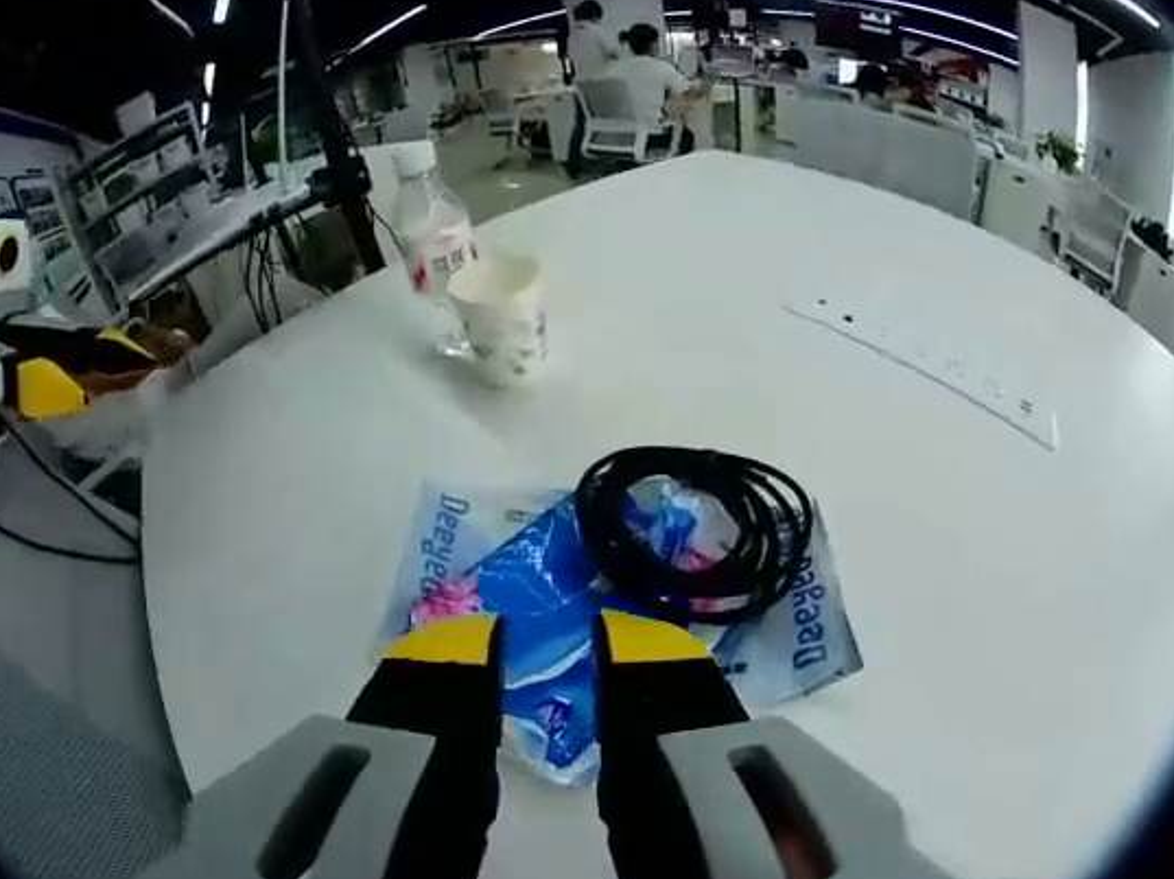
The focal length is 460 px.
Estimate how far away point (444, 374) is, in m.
0.367
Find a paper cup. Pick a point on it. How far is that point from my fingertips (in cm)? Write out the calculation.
Where the fingertips would meet: pixel (575, 597), depth ≈ 12.8 cm
Paper cup: pixel (497, 318), depth ≈ 29.0 cm
Ahead = object depth − fingertip depth = 29.0 − 12.8 = 16.2 cm
Right of the fingertips ≈ -3.6 cm
Down from the fingertips ≈ -11.3 cm
Total distance = √(ahead² + right² + down²) = √(16.2² + (-3.6)² + (-11.3)²) = 20.1 cm
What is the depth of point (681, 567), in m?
0.171
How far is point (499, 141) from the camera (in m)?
4.325
